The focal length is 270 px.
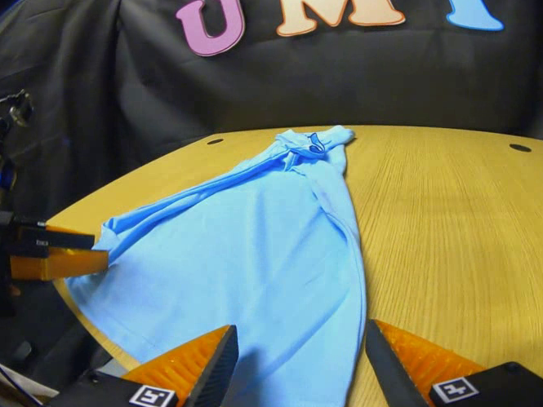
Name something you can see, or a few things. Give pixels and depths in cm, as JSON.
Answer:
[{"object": "table", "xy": [495, 245], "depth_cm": 16.7}, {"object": "shirt", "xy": [258, 261], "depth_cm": 22.1}]

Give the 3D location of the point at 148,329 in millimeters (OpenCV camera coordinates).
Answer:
(-100, 108, 165)

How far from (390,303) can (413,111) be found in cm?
64.4

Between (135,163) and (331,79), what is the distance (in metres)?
0.87

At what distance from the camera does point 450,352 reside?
7.9 cm

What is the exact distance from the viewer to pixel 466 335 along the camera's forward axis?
0.11m

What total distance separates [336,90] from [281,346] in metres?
0.71

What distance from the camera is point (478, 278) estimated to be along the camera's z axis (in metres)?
0.14

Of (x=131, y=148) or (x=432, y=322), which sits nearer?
(x=432, y=322)

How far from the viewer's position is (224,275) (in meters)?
0.21

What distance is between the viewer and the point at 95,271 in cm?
22.5

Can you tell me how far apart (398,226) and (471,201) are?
4.42 inches

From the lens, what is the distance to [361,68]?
58.2 cm

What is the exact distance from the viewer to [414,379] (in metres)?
0.07

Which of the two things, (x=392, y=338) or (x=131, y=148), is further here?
(x=131, y=148)

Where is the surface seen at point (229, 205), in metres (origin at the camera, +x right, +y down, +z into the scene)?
(-0.055, 0.002, 0.336)

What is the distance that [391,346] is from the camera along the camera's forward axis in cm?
9.9

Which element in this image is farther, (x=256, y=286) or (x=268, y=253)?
(x=268, y=253)
